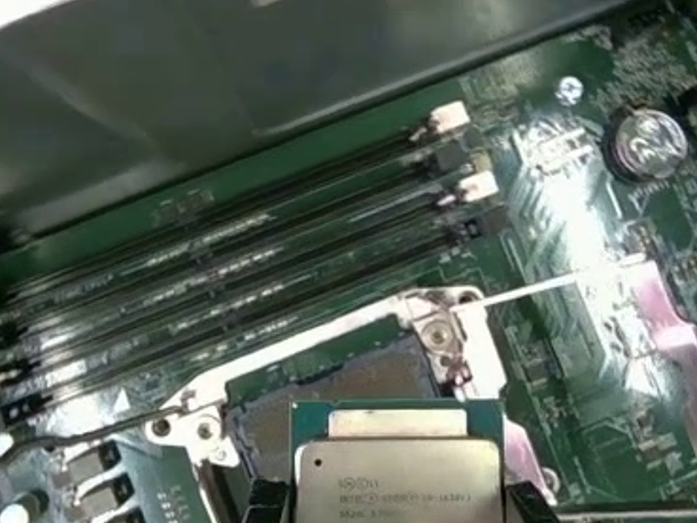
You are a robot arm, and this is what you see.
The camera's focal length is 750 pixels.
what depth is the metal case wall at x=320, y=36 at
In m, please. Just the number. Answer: 0.146
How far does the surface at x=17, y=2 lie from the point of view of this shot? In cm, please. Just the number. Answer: 6.9
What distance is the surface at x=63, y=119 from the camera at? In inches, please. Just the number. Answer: 5.4
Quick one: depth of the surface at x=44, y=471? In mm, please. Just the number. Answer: 215
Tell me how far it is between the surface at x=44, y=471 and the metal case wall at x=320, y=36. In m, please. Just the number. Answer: 0.148
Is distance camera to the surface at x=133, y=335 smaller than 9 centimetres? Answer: nope
